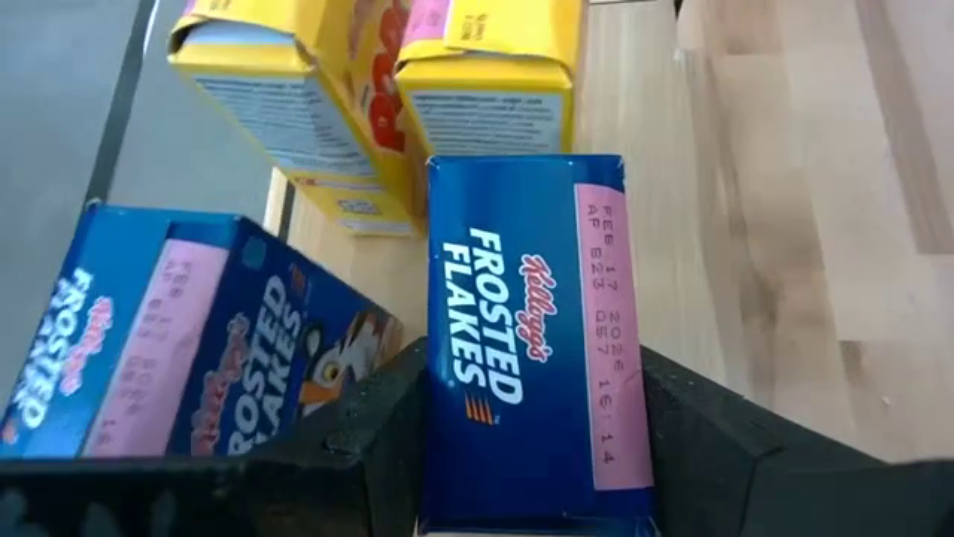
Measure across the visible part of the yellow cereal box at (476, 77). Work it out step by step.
Physical size: about 4.1 cm
Endpoints: (395, 77), (576, 77)
Size in pixels = 576 - 395 = 181 px
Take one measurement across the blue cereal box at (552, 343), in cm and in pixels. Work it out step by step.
Physical size: about 3.7 cm
Endpoints: (429, 341), (638, 345)
Size in pixels = sqrt((638 - 429)^2 + (345 - 341)^2) = 209 px
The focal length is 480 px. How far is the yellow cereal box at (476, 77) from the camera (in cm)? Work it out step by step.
Depth = focal length * physical size / size in pixels = 480 * 4.1 / 181 = 10.9 cm
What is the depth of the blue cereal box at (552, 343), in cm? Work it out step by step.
Depth = focal length * physical size / size in pixels = 480 * 3.7 / 209 = 8.5 cm
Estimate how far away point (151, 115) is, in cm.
140.8
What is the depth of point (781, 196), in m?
0.258
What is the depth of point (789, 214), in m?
0.255
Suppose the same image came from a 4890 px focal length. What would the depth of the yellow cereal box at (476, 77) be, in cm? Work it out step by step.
Depth = focal length * physical size / size in pixels = 4890 * 4.1 / 181 = 110.8 cm
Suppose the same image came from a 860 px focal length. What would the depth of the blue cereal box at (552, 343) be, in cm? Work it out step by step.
Depth = focal length * physical size / size in pixels = 860 * 3.7 / 209 = 15.2 cm
